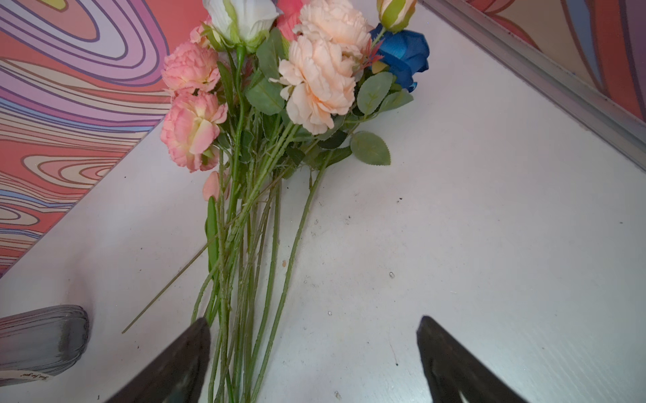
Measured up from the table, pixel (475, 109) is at 0 mm.
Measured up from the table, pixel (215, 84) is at 116 mm.
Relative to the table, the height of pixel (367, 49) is 85 mm.
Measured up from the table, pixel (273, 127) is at 65 mm.
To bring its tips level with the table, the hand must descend 160 mm.
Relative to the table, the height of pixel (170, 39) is 62 mm.
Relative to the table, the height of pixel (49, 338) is 54 mm.
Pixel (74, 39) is 146 mm above the table.
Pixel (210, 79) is 120 mm above the table.
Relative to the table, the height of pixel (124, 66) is 81 mm.
